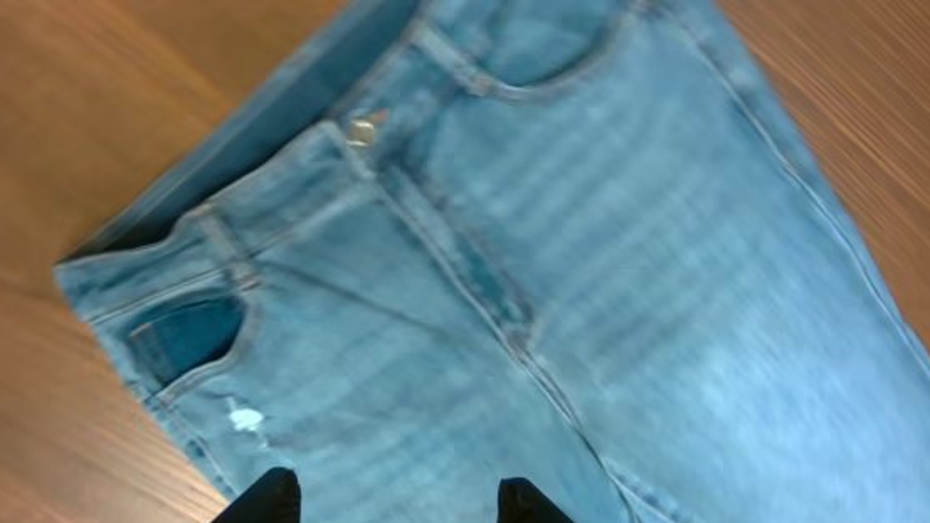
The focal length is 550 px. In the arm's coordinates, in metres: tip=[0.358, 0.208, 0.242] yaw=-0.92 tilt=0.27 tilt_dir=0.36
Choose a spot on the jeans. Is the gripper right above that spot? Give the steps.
Jeans: at (495, 266)
Going straight down, the gripper lands at: (368, 278)
Error right in the image ≈ 0.079 m
Error up in the image ≈ 0.009 m
Image right, in the arm's axes = (cos(yaw), sin(yaw)) = (cos(-0.92), sin(-0.92)) = (0.606, -0.796)
Image up, in the arm's axes = (-sin(yaw), cos(yaw)) = (0.796, 0.606)
Move = error right × image right + error up × image up = 0.079 × (0.606, -0.796) + 0.009 × (0.796, 0.606) = (0.055, -0.057) m
Goal = tip + move = (0.358, 0.208) + (0.055, -0.057) = (0.413, 0.151) m
Length of the move = √(0.055² + (-0.057)²) = 0.079 m
Lined up (within 0.02 m)? 0.079 ≥ 0.02, so no
